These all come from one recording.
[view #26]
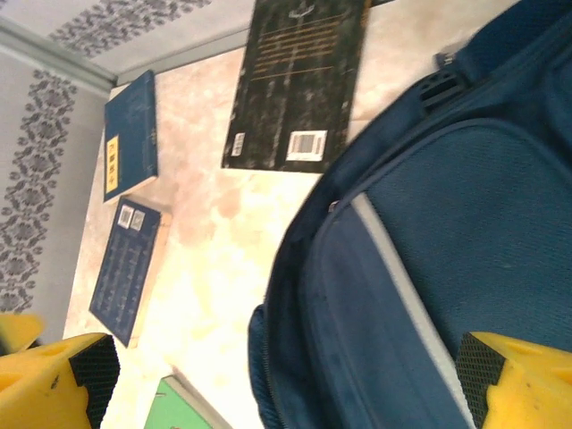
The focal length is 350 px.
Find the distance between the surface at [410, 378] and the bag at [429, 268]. 68 mm
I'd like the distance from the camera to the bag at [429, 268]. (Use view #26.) 218 mm
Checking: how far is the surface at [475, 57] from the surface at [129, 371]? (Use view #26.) 517 mm
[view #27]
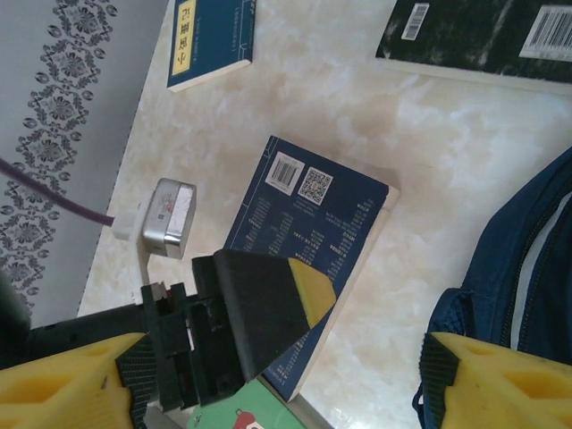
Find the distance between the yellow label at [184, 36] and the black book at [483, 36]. 333 mm
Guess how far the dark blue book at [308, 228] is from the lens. 282 mm
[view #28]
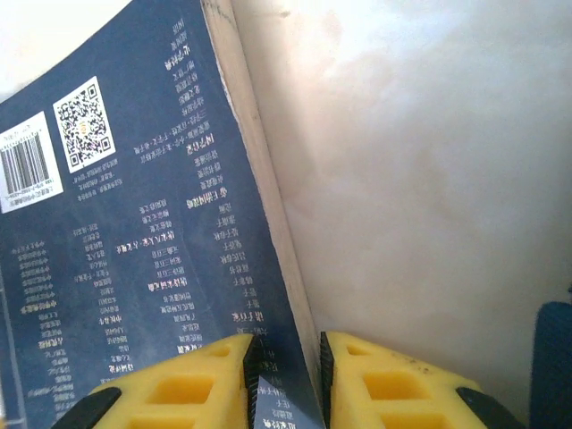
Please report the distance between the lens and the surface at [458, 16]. 71 mm
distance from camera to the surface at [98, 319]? 115 mm
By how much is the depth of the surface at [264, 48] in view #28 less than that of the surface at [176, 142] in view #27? 326 mm
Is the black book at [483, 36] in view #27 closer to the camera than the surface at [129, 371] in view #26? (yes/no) yes
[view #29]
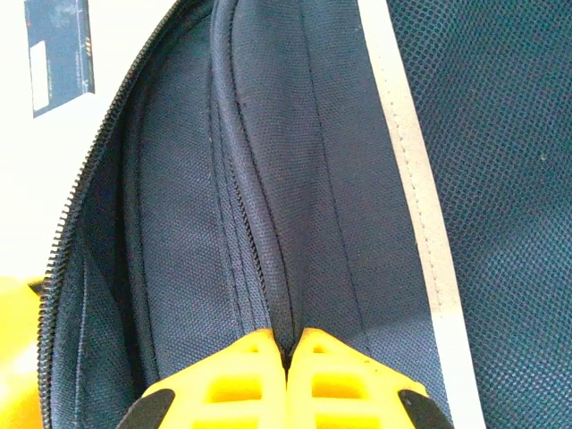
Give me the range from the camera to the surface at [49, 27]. 493 mm
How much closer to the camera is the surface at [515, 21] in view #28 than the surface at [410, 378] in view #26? 146 mm
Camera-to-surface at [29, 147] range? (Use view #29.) 522 mm
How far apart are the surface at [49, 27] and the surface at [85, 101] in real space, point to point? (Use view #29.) 140 mm
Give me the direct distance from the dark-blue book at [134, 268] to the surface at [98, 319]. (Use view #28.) 25 mm
